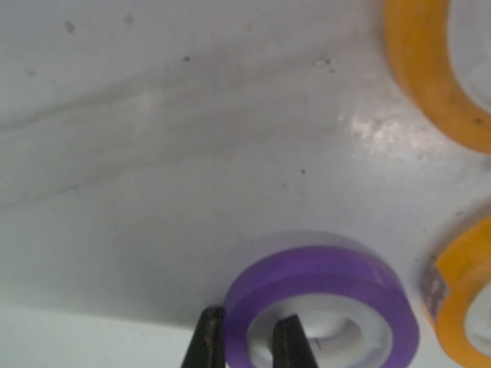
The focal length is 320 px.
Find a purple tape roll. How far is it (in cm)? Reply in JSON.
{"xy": [333, 286], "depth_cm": 7.6}
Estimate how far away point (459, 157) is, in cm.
6.8
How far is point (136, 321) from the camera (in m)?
0.095
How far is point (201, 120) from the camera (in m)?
0.064
